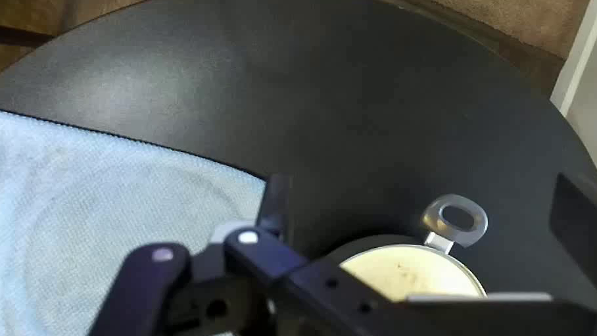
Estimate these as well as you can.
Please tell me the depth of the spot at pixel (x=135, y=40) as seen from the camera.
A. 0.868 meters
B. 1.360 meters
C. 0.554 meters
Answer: C.
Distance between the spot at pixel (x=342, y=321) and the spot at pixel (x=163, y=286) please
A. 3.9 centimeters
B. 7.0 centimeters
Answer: A.
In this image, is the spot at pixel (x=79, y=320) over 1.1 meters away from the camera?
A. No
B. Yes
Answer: A.
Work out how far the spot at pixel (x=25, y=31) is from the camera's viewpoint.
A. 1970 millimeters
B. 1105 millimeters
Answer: B.
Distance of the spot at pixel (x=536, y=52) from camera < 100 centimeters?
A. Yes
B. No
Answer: B.
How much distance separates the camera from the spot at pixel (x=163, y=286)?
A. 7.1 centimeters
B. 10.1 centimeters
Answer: B.
